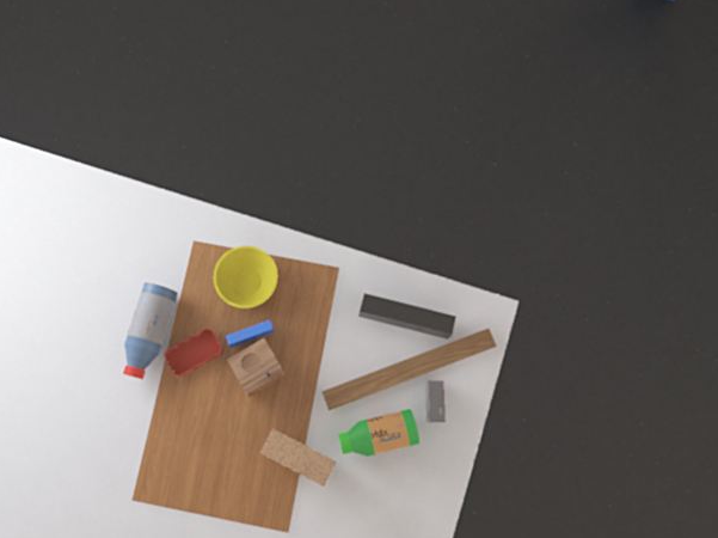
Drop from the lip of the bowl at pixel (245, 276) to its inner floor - 1.3 inches
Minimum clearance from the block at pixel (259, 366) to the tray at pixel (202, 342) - 0.7 inches
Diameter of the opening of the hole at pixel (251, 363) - 1.1 inches
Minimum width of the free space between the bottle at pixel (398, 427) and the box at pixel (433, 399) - 0.8 inches
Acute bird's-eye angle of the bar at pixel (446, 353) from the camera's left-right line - 21 deg
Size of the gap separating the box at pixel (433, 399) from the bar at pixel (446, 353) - 0.5 inches
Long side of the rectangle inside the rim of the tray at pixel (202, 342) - 3.0 inches
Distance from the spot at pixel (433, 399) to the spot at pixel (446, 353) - 3.0 inches
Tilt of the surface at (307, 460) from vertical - 90 deg
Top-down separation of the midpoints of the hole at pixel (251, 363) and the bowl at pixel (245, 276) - 5.0 inches
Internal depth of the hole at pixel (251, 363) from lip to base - 0.2 inches
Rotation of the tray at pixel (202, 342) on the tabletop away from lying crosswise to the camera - 30 deg
